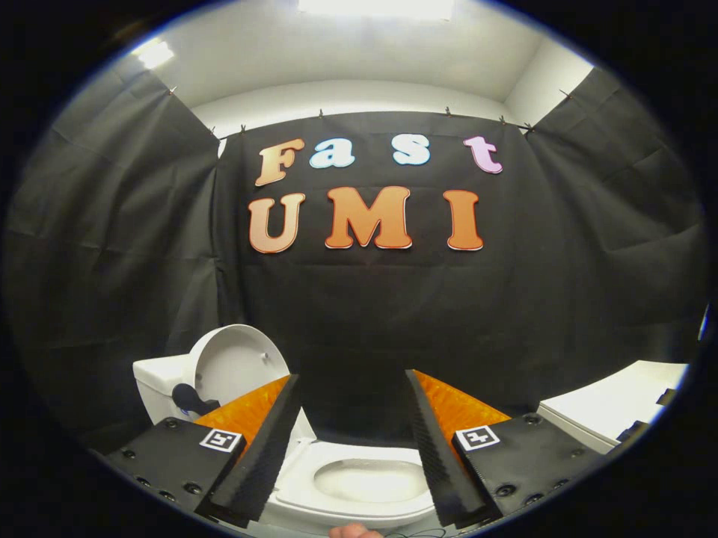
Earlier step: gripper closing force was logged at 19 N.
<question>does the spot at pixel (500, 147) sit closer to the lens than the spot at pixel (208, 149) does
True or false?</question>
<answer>true</answer>
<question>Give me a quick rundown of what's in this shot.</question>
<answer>A two-fingered gripper with orange parts points at a white toilet with its lid up, in front of black curtains with colorful letters spelling "Fast UMI".</answer>
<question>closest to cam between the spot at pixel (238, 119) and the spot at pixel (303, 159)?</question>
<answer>the spot at pixel (303, 159)</answer>
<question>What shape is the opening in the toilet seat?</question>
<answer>It's a rounded oval.</answer>
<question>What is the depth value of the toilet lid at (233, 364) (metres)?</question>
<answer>0.46 meters</answer>
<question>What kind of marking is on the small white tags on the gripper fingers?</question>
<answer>They have black-and-white square fiducial-style markers on them.</answer>
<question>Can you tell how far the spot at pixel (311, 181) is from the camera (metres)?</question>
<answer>1.33 meters</answer>
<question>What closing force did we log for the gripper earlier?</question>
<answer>The logged closing force was 19 N.</answer>
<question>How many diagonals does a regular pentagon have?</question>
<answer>Five diagonals</answer>
